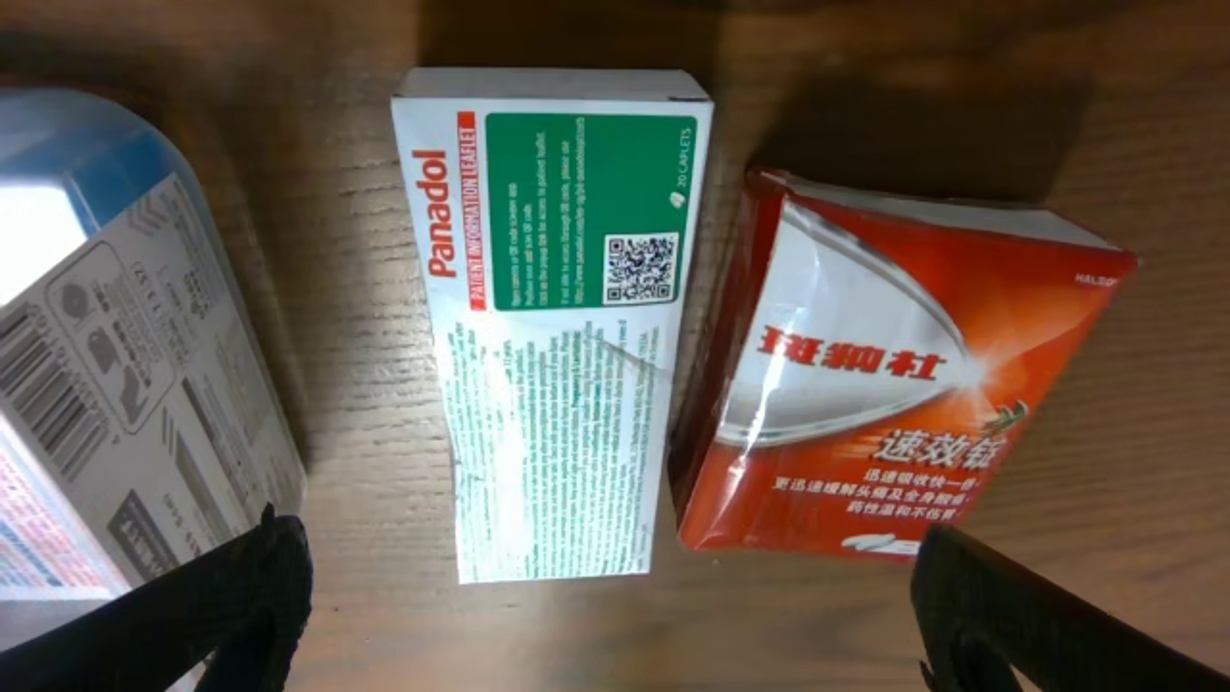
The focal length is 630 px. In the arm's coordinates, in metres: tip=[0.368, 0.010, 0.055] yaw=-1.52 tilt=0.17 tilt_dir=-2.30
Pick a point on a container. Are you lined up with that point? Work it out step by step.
Container: at (87, 229)
Spot straight below the gripper: (586, 415)
Offset right in the image ≈ -0.076 m
Offset up in the image ≈ 0.045 m
Image right, in the arm's axes = (cos(yaw), sin(yaw)) = (cos(-1.52), sin(-1.52)) = (0.051, -0.999)
Image up, in the arm's axes = (-sin(yaw), cos(yaw)) = (0.999, 0.051)
Move = offset right × image right + offset up × image up = -0.076 × (0.051, -0.999) + 0.045 × (0.999, 0.051) = (0.041, 0.078) m
Target = tip + move = (0.368, 0.010) + (0.041, 0.078) = (0.409, 0.088) m
Length of the move = √(0.041² + 0.078²) = 0.088 m
Lined up (within 0.02 m)? 0.088 ≥ 0.02, so no
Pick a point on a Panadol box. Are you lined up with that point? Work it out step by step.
Panadol box: at (554, 329)
Spot straight below the gripper: (586, 415)
Offset right in the image ≈ -0.006 m
Offset up in the image ≈ 0.021 m
Image right, in the arm's axes = (cos(yaw), sin(yaw)) = (cos(-1.52), sin(-1.52)) = (0.051, -0.999)
Image up, in the arm's axes = (-sin(yaw), cos(yaw)) = (0.999, 0.051)
Move = offset right × image right + offset up × image up = -0.006 × (0.051, -0.999) + 0.021 × (0.999, 0.051) = (0.021, 0.007) m
Target = tip + move = (0.368, 0.010) + (0.021, 0.007) = (0.389, 0.017) m
Length of the move = √(0.021² + 0.007²) = 0.022 m
Lined up (within 0.02 m)? 0.022 ≥ 0.02, so no
